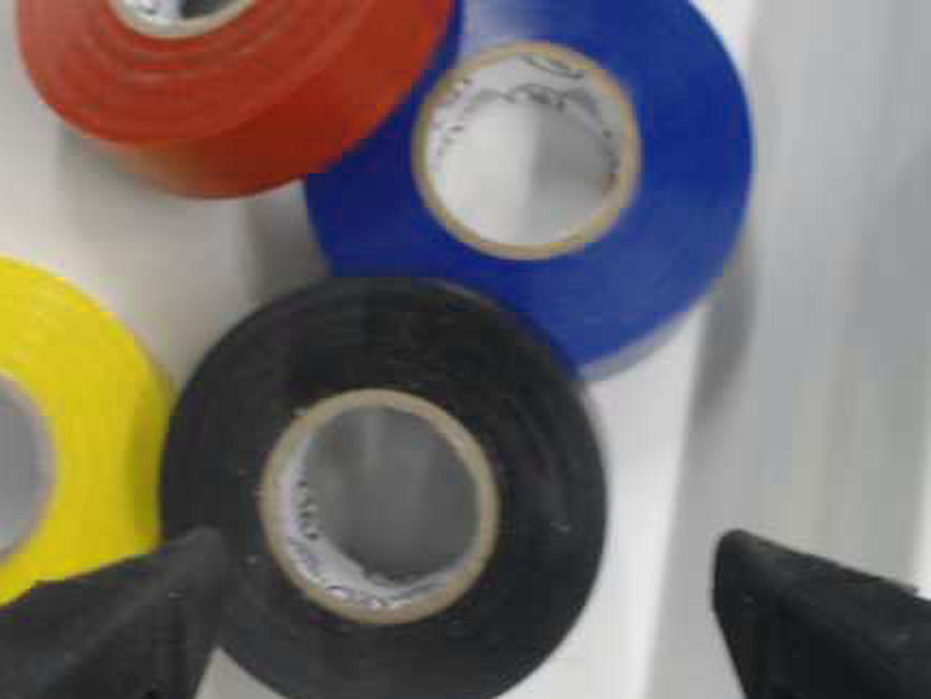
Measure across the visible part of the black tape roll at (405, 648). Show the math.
Physical span ≈ 6.8 cm
Edge pixels: (288, 296), (492, 697)
Span in pixels = √((492 - 288)² + (697 - 296)²) = 450 px
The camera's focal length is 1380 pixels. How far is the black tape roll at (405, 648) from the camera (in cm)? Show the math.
Depth = focal length × physical span / span in pixels = 1380 × 6.8 / 450 = 20.9 cm
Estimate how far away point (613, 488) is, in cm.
23.7
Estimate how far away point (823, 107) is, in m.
0.24
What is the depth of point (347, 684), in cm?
21.4
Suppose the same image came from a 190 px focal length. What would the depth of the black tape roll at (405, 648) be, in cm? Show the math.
Depth = focal length × physical span / span in pixels = 190 × 6.8 / 450 = 2.9 cm
